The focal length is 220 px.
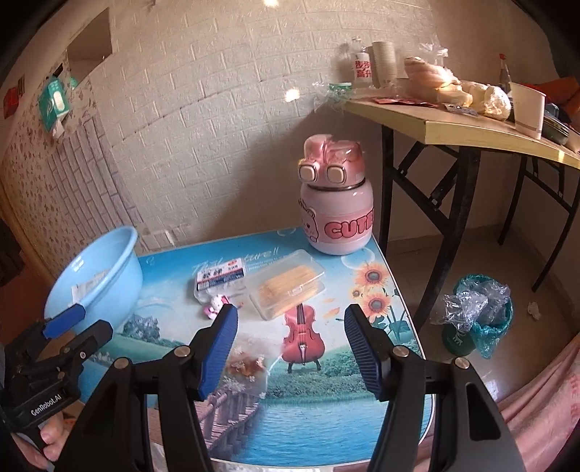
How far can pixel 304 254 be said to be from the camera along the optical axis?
11.42 inches

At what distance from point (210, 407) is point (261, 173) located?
75.3cm

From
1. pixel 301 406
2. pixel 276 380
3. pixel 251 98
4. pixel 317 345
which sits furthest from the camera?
pixel 251 98

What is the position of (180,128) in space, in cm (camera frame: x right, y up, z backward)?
(-40.1, 43.8, -64.3)

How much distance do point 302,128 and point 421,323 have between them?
0.729m

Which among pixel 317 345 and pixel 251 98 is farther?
pixel 251 98

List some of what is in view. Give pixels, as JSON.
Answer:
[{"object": "clear snack bag", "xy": [246, 359]}]

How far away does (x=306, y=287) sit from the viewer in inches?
10.58

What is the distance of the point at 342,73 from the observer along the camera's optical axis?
0.542 meters

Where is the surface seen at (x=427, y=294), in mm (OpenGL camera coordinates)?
(350, -114, -481)

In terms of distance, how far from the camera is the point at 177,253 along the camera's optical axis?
0.410 metres

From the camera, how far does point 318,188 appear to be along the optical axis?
0.274 meters

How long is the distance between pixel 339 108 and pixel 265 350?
501mm

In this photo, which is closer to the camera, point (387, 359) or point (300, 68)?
point (387, 359)

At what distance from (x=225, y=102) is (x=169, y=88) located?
9.06 inches

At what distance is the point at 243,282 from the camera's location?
0.927 ft

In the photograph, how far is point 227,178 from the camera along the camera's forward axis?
78.7 cm

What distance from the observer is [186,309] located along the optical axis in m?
0.287
